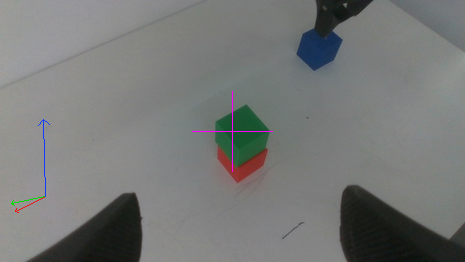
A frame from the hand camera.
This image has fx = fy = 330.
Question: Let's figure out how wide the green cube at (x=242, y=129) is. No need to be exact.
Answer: It's about 65 mm across.

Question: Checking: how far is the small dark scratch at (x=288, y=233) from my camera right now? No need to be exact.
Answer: That's 448 mm.

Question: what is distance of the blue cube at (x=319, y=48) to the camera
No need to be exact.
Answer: 584 mm from the camera.

